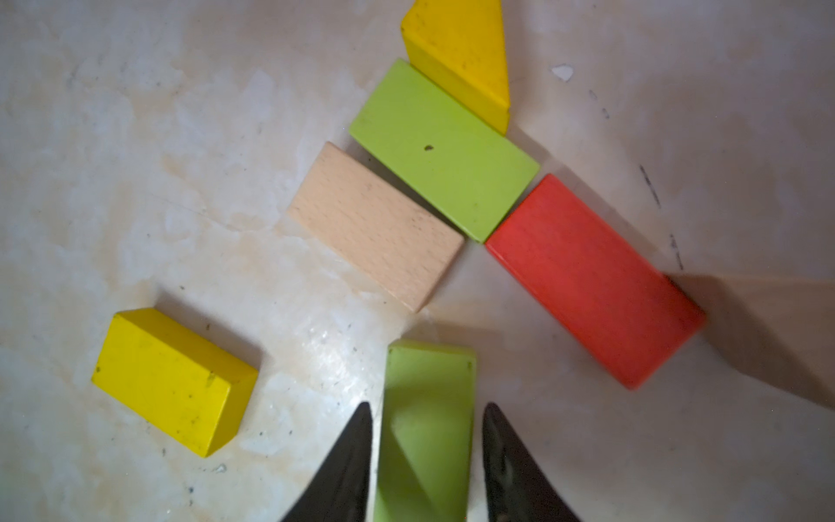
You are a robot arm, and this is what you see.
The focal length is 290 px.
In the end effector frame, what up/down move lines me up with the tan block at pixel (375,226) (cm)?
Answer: Up by 5.1cm
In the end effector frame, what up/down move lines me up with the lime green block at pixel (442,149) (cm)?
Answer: Up by 7.4cm
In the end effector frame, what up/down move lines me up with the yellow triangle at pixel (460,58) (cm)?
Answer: Up by 9.8cm
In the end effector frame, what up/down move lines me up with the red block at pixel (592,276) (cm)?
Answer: Up by 4.3cm
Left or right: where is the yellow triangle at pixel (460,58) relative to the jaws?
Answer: Right
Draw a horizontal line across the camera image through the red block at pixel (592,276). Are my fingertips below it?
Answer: Yes
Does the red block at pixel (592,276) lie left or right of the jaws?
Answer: Right
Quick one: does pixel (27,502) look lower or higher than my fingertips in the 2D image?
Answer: Lower
